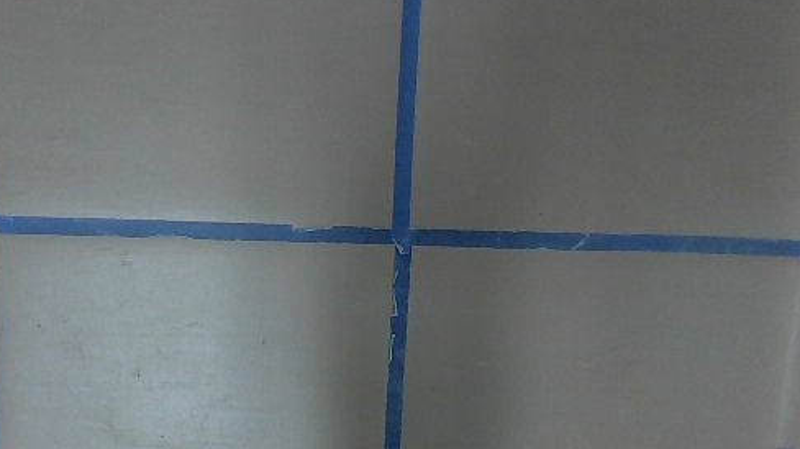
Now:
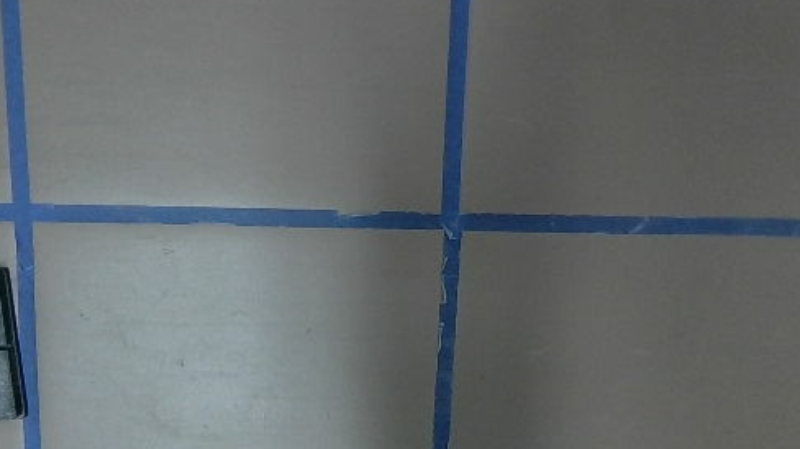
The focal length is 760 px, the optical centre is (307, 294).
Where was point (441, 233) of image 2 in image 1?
[392, 248]
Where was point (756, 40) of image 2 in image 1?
[689, 67]
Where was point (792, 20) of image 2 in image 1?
[723, 49]
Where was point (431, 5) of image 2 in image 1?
[383, 29]
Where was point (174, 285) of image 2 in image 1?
[131, 297]
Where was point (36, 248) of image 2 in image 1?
out of view
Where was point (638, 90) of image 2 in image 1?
[579, 113]
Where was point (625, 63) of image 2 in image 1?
[567, 87]
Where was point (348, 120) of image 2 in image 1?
[302, 138]
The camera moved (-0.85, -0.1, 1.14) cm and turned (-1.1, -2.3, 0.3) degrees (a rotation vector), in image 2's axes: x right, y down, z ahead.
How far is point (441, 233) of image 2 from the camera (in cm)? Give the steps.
Same point in image 1: (392, 248)
Lens distortion: small
Without the rotation = (392, 248) rotated by (1.1, 2.3, -0.3) degrees = (423, 233)
Disparity in x = 423 - 441 = -18 px
Pixels from centre = 423 - 307 = 116 px
Depth = (focal length * move right - pixels from centre * move ahead) / disparity = (760 * (-0.85) - 116 * 1.14) / (-18) = (-646 - 132.24) / (-18) = -778.24 / (-18) = 43.2 cm
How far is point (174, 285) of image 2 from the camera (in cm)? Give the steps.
Same point in image 1: (131, 297)
Lens distortion: small
Without the rotation = (131, 297) rotated by (1.1, 2.3, -0.3) degrees = (163, 283)
Disparity in x = 163 - 174 = -11 px
Pixels from centre = 163 - 307 = -144 px
Depth = (focal length * move right - pixels from centre * move ahead) / disparity = (760 * (-0.85) - (-144) * 1.14) / (-11) = (-646 - (-164.16)) / (-11) = -481.84 / (-11) = 43.8 cm
